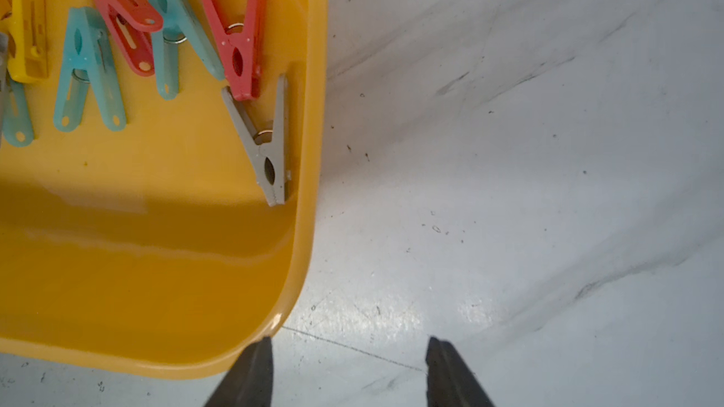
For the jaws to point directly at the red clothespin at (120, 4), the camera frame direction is up.
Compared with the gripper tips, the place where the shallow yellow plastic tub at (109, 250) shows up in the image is higher.
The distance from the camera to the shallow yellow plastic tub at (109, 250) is 7.5 inches.
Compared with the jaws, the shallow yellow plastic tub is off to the left.
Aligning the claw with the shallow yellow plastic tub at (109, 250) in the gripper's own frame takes 5.0 inches left and 1.6 inches down.
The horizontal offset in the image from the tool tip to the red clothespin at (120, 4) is 4.2 inches left.
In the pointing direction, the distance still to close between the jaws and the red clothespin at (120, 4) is 4.5 inches.
